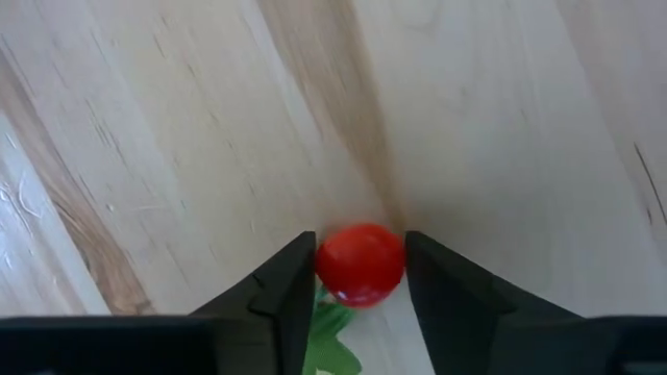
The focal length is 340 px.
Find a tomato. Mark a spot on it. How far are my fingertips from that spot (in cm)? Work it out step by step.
Where the fingertips would meet: pixel (367, 250), depth: about 11.0 cm
Tomato: pixel (360, 256), depth: about 9.4 cm
Ahead = object depth - fingertip depth = 9.4 - 11.0 = -1.6 cm
Right of the fingertips: about -0.3 cm
Down from the fingertips: about -0.1 cm
Total distance = sqrt(ahead^2 + right^2 + down^2) = sqrt((-1.6)^2 + (-0.3)^2 + (-0.1)^2) = 1.6 cm
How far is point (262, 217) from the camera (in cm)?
10.9
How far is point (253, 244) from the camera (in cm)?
11.0
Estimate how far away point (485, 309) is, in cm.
6.1
